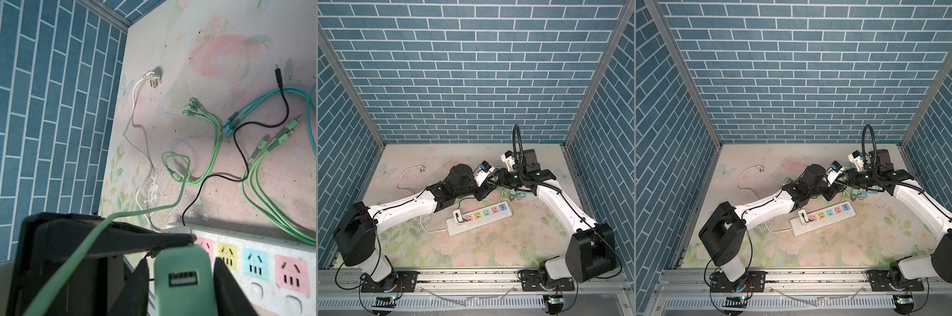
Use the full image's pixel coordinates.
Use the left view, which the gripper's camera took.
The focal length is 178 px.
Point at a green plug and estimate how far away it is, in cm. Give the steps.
Position in the image: (182, 281)
Endpoints: (154, 281), (213, 280)
Apparent span = sqrt((213 - 154)^2 + (281 - 280)^2) = 59 px
Actual span ≈ 2.4 cm
Depth = focal length * actual span / apparent span = 178 * 2.4 / 59 = 7.2 cm
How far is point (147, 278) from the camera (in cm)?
8.9
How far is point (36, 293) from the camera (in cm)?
8.0
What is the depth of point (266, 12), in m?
0.289
